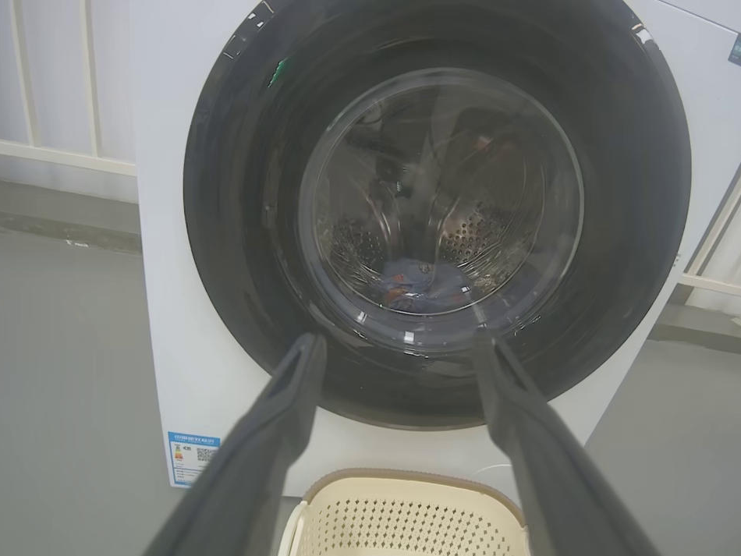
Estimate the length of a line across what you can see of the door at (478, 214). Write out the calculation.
Real span ≈ 47.3 cm
Edge pixels: (185, 214), (686, 214)
Span in the image = 686 - 185 = 501 px
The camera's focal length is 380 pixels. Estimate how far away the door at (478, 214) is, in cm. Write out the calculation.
Distance = focal length × real span / span in the image = 380 × 47.3 / 501 = 35.9 cm
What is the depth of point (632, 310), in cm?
41.9
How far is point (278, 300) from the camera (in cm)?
39.7
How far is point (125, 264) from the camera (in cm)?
108.1
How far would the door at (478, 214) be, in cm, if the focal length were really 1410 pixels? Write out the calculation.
Distance = focal length × real span / span in the image = 1410 × 47.3 / 501 = 133.1 cm
